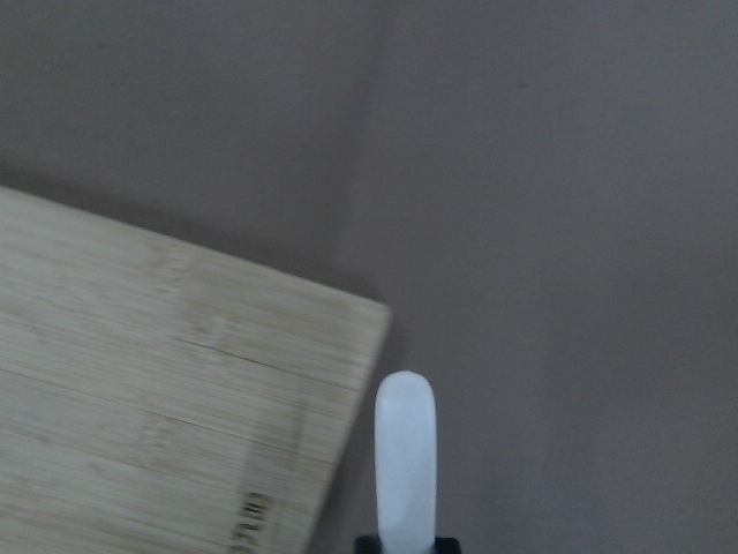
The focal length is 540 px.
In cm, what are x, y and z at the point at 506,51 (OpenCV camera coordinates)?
(5.7, -9.4, 22.1)

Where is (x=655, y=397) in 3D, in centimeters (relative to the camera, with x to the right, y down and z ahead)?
(12.8, 5.2, 23.9)

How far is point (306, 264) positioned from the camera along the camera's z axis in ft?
0.738

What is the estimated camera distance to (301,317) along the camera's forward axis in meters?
0.214

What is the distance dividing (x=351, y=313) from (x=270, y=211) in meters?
0.054

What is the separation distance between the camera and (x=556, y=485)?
0.241 m

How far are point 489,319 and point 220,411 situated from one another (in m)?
0.118

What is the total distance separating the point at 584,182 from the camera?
0.749ft

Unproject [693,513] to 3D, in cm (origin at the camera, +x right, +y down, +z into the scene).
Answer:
(14.8, 10.7, 24.4)

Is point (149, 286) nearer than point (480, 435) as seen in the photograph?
Yes

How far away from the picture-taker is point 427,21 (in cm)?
21.8

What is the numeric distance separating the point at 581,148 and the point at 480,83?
0.168 feet

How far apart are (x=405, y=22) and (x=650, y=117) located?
11.1 cm

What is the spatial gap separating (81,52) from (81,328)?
10.9 cm

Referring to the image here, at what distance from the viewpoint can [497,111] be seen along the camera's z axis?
0.223 m

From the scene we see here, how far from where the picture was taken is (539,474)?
241 millimetres

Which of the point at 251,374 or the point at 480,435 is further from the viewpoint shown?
the point at 480,435

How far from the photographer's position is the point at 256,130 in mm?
219

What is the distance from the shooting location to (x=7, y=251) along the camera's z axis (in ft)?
0.672

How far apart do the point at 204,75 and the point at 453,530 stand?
0.728 feet

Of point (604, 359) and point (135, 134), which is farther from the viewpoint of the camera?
point (604, 359)
